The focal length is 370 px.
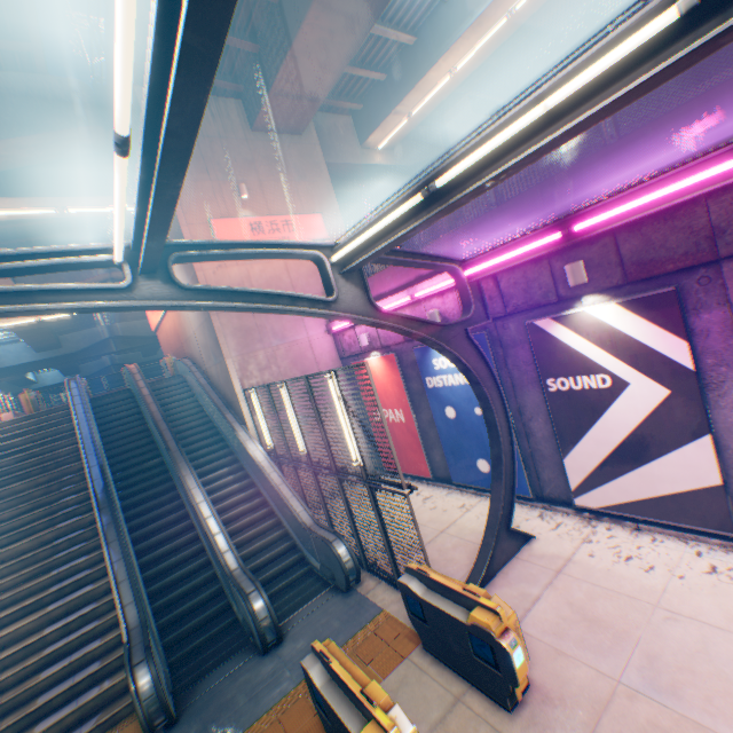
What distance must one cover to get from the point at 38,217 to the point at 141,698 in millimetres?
14254

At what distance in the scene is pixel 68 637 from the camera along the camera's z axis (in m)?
7.45

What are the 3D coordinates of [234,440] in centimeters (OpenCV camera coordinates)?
(-446, 249, 1234)

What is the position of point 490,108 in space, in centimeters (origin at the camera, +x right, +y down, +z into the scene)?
(1225, -2546, 3612)

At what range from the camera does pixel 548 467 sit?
28.6ft

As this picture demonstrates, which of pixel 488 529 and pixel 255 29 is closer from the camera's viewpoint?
pixel 488 529

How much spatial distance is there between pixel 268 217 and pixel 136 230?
1053 cm

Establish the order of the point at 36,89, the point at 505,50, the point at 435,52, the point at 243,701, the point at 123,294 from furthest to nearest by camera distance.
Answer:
1. the point at 505,50
2. the point at 435,52
3. the point at 36,89
4. the point at 243,701
5. the point at 123,294

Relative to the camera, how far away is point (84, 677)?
6895mm

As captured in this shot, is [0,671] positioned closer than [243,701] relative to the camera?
No

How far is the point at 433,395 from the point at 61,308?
29.1 ft

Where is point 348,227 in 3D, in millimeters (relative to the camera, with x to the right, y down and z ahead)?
(-937, -7345, 19344)

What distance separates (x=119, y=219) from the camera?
329 cm

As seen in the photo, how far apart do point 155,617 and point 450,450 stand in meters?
8.39

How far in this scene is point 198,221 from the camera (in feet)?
40.1

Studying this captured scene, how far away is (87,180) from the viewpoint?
39.8ft

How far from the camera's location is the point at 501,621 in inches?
187

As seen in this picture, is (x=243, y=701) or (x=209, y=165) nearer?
(x=243, y=701)

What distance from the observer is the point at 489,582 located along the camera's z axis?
23.5 ft

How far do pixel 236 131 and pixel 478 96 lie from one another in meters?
30.2

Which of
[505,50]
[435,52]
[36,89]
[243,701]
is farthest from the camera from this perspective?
[505,50]

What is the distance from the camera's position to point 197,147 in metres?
12.5

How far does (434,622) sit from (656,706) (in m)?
2.75
